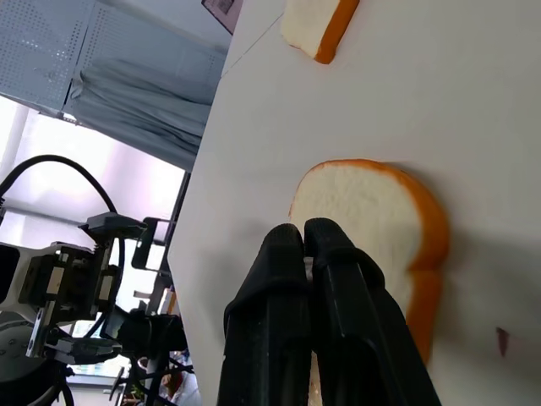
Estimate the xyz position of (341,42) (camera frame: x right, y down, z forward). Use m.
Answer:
(0.050, -0.106, 0.217)

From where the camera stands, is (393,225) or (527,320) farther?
(393,225)

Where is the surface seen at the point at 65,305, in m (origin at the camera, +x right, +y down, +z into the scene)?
(-0.144, 0.073, 0.238)

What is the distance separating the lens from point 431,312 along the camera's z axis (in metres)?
0.107

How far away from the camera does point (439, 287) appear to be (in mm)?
108

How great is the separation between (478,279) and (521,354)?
0.069ft

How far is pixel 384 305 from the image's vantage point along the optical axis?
0.066 meters

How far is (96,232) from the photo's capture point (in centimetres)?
24.4

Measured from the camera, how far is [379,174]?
131 millimetres

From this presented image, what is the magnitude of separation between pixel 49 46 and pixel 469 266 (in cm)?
149.1

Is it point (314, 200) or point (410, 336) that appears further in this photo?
point (314, 200)

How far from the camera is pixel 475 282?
0.098 metres

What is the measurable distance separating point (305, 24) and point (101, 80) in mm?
1212

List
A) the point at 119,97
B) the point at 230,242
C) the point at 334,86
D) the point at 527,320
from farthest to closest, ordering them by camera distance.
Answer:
1. the point at 119,97
2. the point at 230,242
3. the point at 334,86
4. the point at 527,320

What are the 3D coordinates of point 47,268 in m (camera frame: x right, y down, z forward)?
(-0.151, 0.045, 0.229)

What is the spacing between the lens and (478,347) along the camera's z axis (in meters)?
0.093

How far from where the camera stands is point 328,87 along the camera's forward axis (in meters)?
0.218

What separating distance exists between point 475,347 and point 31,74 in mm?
1500

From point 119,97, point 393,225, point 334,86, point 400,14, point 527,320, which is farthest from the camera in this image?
point 119,97

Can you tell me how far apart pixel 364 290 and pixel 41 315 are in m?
0.239

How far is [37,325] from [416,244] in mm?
240

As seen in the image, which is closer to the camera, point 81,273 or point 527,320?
point 527,320

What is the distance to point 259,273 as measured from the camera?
0.069 meters
